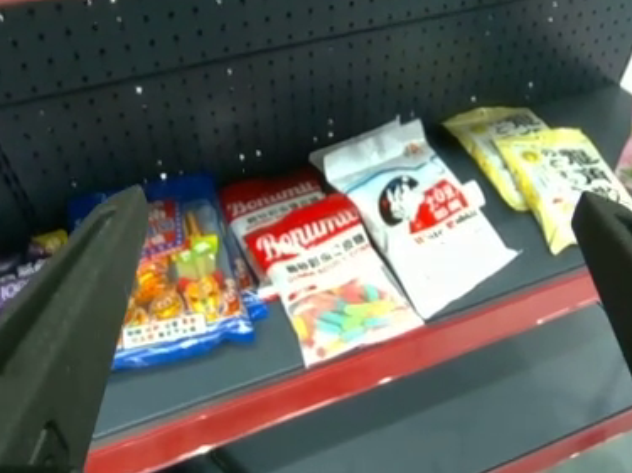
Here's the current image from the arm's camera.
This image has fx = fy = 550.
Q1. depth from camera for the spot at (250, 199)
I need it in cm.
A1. 67cm

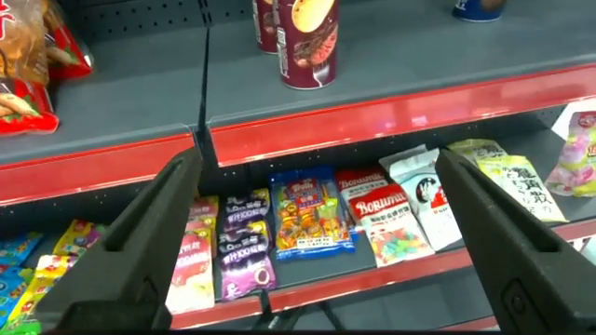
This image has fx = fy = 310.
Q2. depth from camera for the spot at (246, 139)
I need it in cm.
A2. 31cm

